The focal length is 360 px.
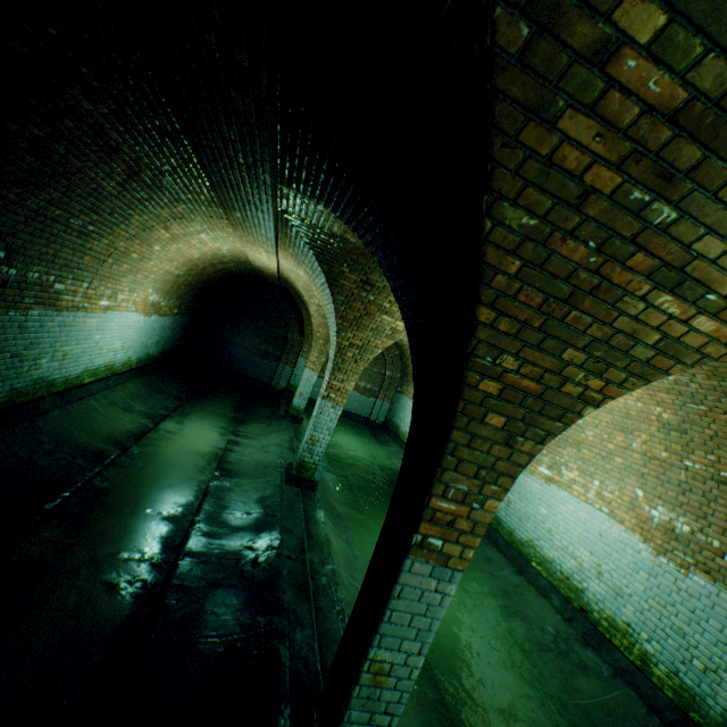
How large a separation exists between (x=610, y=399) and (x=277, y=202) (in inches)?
170

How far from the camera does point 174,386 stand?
469 inches

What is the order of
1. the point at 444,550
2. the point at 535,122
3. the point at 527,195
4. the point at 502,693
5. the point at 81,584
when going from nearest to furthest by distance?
1. the point at 535,122
2. the point at 527,195
3. the point at 444,550
4. the point at 81,584
5. the point at 502,693

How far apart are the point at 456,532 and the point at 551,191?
6.75ft

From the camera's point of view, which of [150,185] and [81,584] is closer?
[81,584]

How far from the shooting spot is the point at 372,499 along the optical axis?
946 centimetres

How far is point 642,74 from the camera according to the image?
115cm

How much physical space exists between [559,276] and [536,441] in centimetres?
112

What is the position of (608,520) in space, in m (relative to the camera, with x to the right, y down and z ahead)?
(4.20, 2.70, 6.24)

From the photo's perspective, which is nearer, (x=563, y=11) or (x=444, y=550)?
(x=563, y=11)

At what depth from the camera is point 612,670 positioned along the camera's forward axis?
525 cm

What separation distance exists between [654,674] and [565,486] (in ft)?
9.50

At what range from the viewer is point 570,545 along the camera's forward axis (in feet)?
22.1

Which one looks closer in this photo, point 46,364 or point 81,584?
point 81,584

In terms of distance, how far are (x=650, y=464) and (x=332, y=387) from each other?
18.0 ft

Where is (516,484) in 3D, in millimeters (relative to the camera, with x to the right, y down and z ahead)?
(3563, 2821, 8477)

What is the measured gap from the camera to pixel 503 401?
7.24ft

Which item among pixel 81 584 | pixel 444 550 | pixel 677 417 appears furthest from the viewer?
pixel 677 417

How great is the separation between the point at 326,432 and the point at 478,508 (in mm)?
5152

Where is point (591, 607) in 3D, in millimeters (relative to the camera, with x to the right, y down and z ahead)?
(3774, 4038, 6023)

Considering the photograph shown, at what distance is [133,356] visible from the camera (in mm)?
9836

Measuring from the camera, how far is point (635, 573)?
5.59m

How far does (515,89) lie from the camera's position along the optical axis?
1237 millimetres
